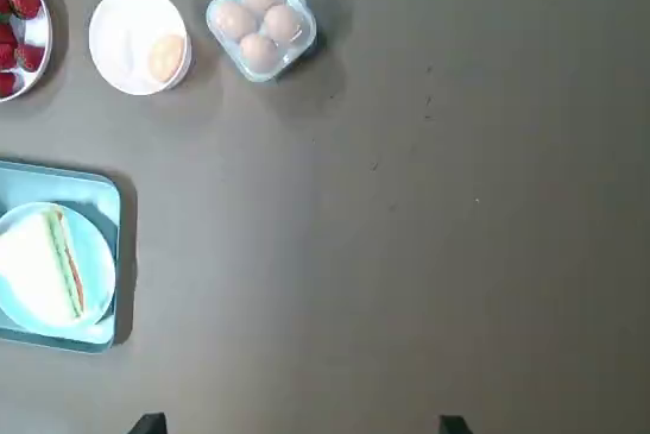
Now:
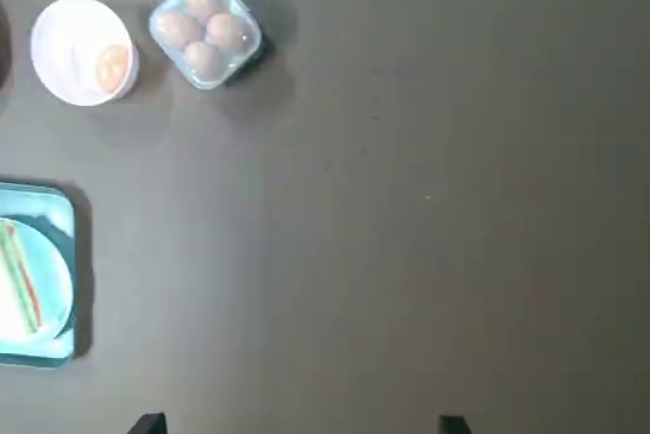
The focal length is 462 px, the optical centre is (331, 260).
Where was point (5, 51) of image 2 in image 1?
[61, 39]
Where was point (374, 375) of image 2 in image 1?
[411, 379]
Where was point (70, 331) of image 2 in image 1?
[111, 317]
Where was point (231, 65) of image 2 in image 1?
[284, 59]
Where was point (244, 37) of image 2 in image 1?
[299, 30]
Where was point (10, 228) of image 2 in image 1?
[58, 214]
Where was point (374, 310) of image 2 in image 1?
[415, 314]
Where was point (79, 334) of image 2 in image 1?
[119, 321]
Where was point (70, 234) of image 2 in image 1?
[116, 222]
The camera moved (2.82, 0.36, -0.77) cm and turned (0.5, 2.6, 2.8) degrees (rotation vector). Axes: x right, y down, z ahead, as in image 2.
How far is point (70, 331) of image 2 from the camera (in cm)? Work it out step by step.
In image 1: (111, 317)
Lens distortion: small
Without the rotation = (111, 317) rotated by (-0.5, -2.6, -2.8) degrees = (88, 334)
Disparity in x = 88 - 70 = 18 px
Pixels from centre = 88 - 331 = -243 px
Depth = (focal length * move right - pixels from centre * move ahead) / disparity = (462 * 2.82 - (-243) * (-0.77)) / 18 = (1302.84 - 187.11) / 18 = 1115.73 / 18 = 62.0 cm
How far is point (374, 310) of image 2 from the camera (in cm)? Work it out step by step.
In image 1: (415, 314)
Lens distortion: small
Without the rotation = (415, 314) rotated by (-0.5, -2.6, -2.8) degrees = (396, 314)
Disparity in x = 396 - 374 = 22 px
Pixels from centre = 396 - 331 = 65 px
Depth = (focal length * move right - pixels from centre * move ahead) / disparity = (462 * 2.82 - 65 * (-0.77)) / 22 = (1302.84 - (-50.05)) / 22 = 1352.89 / 22 = 61.5 cm
